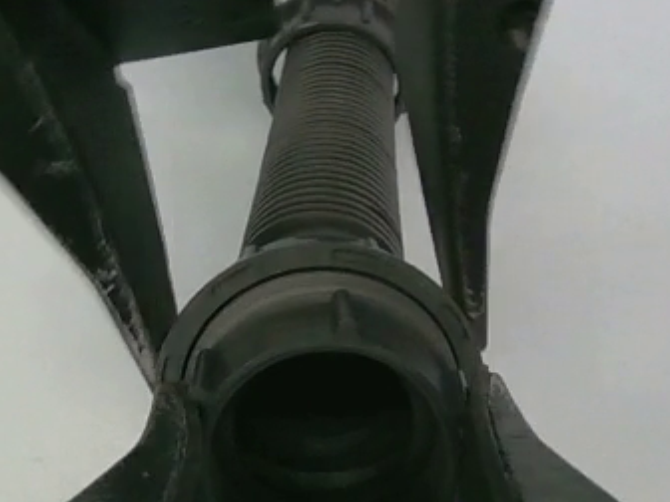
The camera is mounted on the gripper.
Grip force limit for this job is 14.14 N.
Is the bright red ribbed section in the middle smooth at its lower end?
The ribbed section isn't red, it's dark grey or black.
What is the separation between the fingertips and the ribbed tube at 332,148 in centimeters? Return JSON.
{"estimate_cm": 8.0}
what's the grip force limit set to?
The grip force limit is 14.14 N.
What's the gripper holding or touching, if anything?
I can't tell for sure, but dark parts at the lower left and right sit right against the round collar with the dark opening.
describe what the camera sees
A dark ribbed tube runs up to a round collar with a wide dark opening facing the camera, with dark angled parts on both sides and a plain pale grey background.
